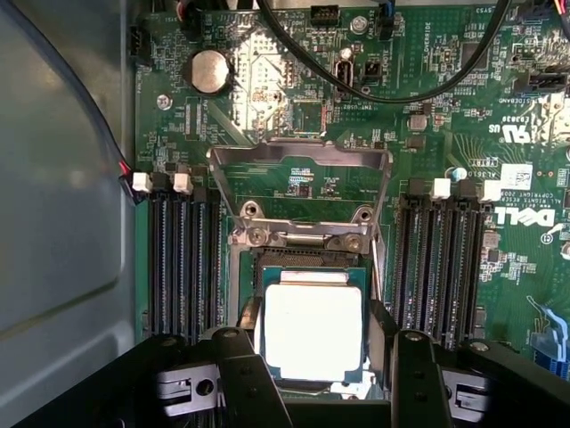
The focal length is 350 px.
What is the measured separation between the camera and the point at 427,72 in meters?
0.159

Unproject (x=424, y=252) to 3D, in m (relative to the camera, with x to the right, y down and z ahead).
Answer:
(0.065, 0.016, 0.164)

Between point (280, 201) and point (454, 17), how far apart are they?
0.114 m

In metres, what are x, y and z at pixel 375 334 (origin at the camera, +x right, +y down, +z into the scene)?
(0.034, 0.044, 0.131)

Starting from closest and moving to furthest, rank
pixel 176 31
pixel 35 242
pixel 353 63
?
pixel 35 242, pixel 353 63, pixel 176 31

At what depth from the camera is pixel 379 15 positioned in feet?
0.477

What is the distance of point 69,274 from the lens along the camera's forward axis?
143 millimetres

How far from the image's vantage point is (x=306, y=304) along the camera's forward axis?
0.144 metres

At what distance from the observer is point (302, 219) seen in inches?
6.79

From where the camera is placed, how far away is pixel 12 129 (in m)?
0.115

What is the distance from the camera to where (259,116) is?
0.171 meters

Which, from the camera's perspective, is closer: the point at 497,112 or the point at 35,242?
the point at 35,242

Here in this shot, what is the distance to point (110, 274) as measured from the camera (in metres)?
0.171

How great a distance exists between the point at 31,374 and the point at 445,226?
17.8cm

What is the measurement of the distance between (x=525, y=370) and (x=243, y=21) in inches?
6.90

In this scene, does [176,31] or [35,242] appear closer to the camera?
[35,242]

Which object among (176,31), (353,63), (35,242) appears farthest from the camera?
(176,31)

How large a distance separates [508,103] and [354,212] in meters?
0.084

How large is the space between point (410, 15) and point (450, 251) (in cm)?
10.9

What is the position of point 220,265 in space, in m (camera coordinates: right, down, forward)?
(-0.033, 0.024, 0.179)

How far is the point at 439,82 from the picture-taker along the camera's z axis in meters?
0.158

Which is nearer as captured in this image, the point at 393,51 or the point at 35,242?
the point at 35,242

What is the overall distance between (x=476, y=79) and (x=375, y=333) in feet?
0.394
